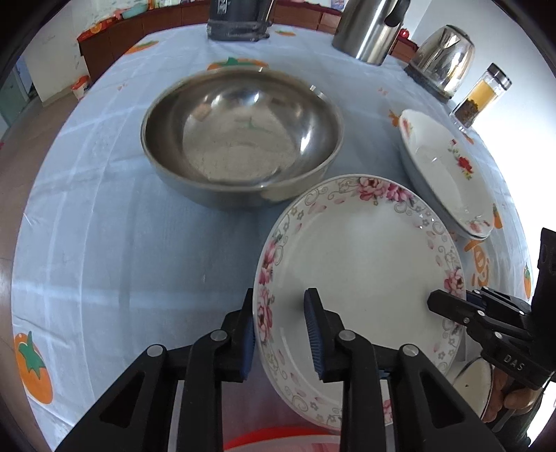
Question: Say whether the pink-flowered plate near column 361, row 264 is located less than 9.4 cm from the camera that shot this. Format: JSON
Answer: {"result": false}

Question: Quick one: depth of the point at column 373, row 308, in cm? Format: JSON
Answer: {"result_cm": 13.5}

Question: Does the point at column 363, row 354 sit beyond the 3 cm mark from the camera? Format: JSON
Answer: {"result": true}

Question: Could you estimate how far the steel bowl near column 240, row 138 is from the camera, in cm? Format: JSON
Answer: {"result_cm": 13.6}

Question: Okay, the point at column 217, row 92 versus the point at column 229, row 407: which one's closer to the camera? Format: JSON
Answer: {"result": "point at column 229, row 407"}

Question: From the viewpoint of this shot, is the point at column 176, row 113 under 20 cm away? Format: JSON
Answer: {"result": true}

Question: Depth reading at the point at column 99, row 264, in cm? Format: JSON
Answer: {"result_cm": 11.9}

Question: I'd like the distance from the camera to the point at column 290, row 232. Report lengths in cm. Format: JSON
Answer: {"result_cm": 12.6}

